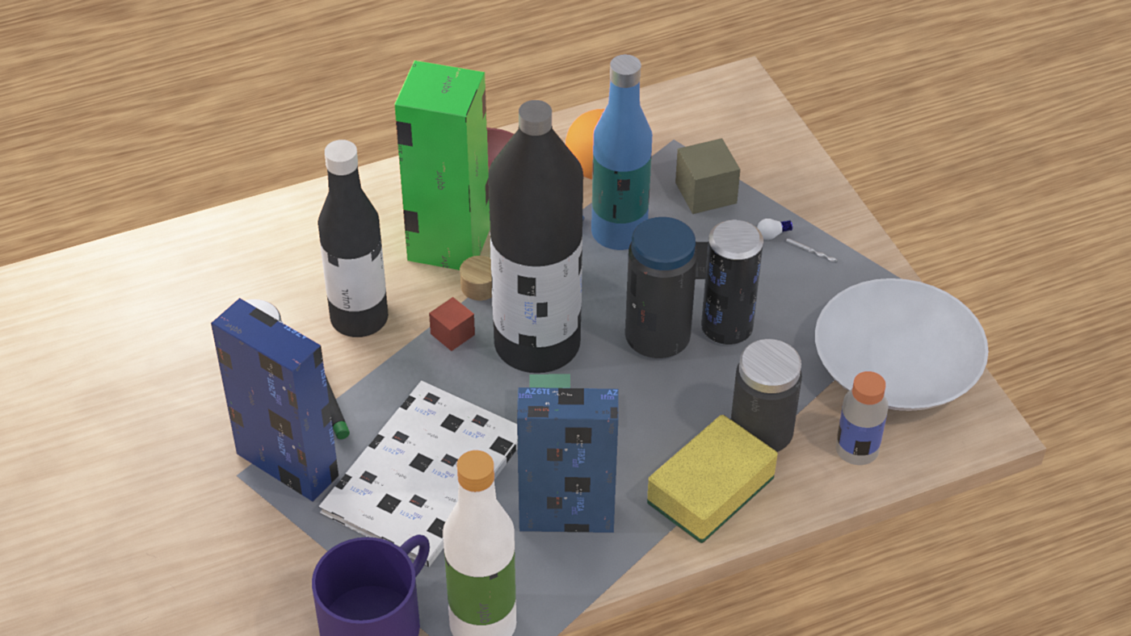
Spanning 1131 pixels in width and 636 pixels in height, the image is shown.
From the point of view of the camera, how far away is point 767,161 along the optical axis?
2127 millimetres

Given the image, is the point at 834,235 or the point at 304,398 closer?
the point at 304,398

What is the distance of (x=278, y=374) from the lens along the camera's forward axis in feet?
5.540

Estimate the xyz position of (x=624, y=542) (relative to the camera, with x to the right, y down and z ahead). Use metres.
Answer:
(0.055, 0.209, 1.783)

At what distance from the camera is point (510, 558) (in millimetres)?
1629

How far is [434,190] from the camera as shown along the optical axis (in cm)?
193.3

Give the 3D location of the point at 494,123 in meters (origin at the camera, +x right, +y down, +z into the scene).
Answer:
(-0.115, -0.313, 3.097)

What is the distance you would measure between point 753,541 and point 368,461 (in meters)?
0.371

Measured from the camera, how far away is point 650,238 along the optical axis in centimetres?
184.3

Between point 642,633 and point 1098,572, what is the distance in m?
0.608

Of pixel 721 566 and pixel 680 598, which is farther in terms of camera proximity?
pixel 680 598

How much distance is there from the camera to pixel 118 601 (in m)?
1.738

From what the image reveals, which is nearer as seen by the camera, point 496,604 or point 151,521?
point 496,604

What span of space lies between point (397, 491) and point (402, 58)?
152.2cm

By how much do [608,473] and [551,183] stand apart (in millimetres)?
267

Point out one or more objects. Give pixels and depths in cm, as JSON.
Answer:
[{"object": "book", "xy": [418, 468], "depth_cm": 182.6}]

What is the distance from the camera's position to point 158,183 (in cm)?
300.1

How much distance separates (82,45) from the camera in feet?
10.565
